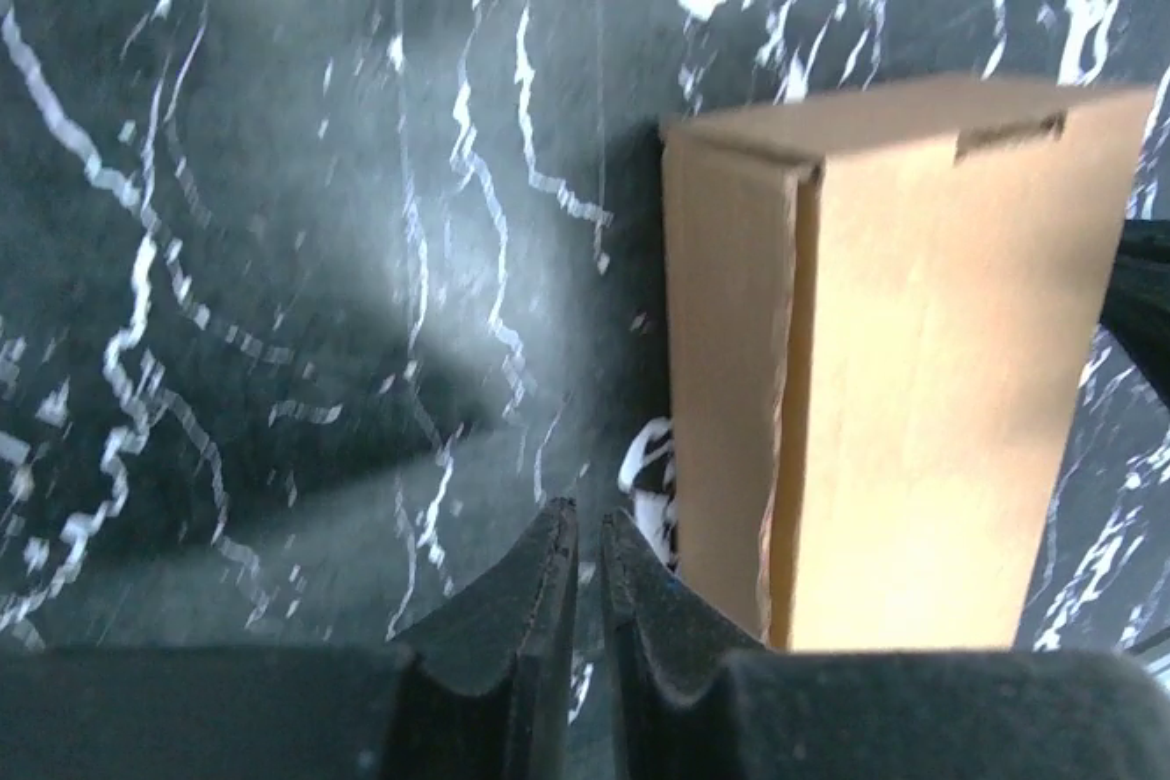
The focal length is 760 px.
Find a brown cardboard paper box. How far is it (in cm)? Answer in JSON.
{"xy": [893, 223], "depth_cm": 13.2}
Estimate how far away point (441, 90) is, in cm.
13.6
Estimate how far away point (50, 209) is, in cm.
11.6
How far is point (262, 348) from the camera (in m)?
0.140
